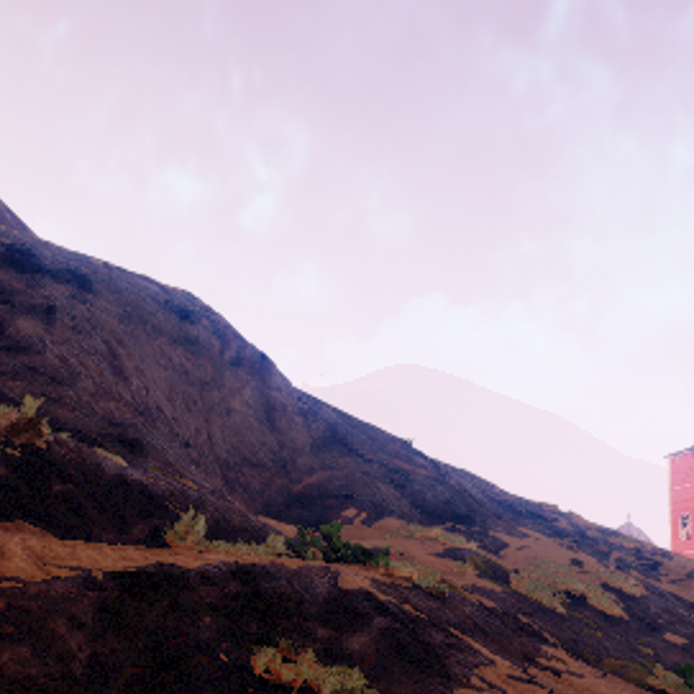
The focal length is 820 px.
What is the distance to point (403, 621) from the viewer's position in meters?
8.58

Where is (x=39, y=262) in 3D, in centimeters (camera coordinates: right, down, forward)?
(-706, -182, 1852)

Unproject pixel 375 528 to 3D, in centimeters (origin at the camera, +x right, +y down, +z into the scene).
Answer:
(60, 432, 1878)

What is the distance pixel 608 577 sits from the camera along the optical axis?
60.9ft

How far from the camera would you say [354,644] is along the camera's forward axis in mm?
7511

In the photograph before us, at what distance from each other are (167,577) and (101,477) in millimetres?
3146

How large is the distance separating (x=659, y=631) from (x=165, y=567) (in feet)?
43.1

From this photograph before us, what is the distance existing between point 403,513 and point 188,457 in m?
6.39

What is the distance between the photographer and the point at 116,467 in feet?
32.7

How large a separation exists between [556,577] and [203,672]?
39.0 feet

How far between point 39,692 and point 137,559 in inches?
90.0

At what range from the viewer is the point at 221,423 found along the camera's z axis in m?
20.0

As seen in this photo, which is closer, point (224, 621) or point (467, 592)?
point (224, 621)

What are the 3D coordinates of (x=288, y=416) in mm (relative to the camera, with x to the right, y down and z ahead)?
(-1728, 2079, 22860)

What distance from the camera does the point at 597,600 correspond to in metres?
15.9

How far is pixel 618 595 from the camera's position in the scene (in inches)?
695

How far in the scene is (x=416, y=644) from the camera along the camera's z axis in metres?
8.23

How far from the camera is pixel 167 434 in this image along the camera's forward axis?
1623 centimetres

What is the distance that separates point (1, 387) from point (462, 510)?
544 inches
